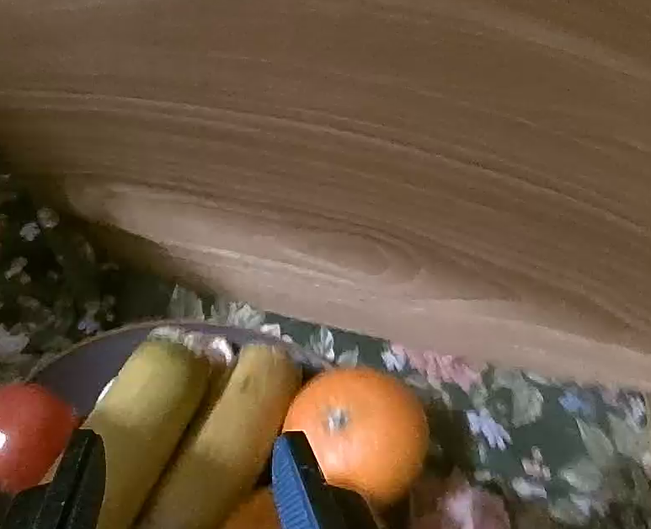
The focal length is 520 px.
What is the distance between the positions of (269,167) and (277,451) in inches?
7.09

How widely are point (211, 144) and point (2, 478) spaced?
0.19 meters

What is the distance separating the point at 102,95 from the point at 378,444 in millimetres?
220

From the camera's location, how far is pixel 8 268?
24.3cm

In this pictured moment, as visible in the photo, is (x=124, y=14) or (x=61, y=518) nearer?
(x=61, y=518)

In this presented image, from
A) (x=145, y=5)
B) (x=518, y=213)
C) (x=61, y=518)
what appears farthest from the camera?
(x=518, y=213)

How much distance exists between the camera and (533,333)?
300 mm

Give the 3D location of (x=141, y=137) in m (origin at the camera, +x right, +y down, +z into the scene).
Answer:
(-0.096, -0.071, 0.264)

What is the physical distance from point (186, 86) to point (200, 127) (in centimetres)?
2.3

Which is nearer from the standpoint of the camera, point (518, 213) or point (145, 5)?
point (145, 5)

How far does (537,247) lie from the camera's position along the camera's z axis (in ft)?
0.88

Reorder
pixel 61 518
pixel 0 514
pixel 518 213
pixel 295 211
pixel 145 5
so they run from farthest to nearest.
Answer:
pixel 295 211
pixel 518 213
pixel 145 5
pixel 0 514
pixel 61 518

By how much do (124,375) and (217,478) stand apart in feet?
0.18

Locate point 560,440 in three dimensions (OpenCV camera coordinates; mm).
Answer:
(142, 94, 268)

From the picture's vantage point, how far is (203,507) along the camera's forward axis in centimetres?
17.0

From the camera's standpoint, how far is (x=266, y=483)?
20.0 cm

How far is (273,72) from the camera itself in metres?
0.24

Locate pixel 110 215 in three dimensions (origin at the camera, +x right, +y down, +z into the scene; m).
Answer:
(-0.128, -0.032, 0.296)

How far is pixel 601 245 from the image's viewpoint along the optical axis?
0.847 ft

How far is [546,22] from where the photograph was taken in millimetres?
201

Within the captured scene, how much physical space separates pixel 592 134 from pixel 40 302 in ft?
1.00

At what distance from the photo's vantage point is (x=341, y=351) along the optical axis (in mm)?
294

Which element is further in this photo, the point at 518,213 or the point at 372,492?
the point at 518,213
